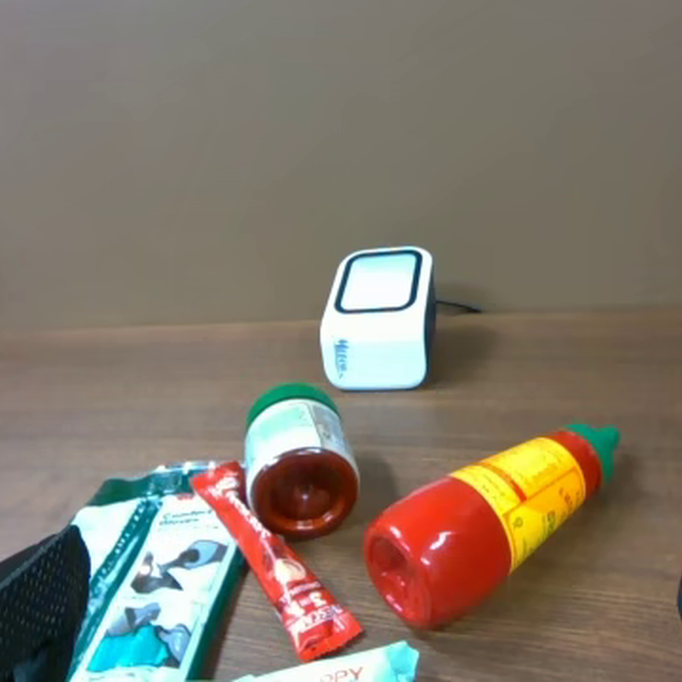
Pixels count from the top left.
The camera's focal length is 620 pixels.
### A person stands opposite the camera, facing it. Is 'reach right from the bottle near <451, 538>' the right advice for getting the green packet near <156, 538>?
Yes.

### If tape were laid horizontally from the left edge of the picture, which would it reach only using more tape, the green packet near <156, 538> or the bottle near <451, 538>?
The bottle.

